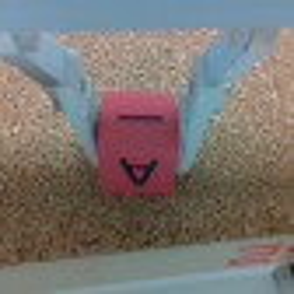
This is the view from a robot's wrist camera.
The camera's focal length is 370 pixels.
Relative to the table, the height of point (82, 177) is 0.000 meters.
